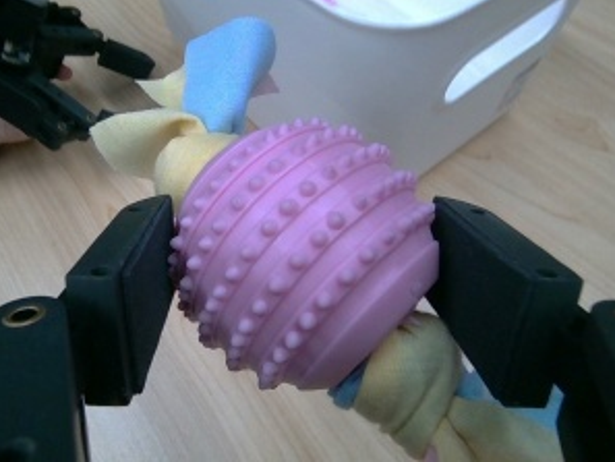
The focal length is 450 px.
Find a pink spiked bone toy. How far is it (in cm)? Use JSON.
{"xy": [305, 255], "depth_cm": 7.8}
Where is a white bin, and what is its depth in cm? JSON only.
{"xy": [406, 61], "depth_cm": 17.4}
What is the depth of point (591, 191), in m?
0.28
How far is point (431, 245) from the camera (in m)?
0.09
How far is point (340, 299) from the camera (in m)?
0.08
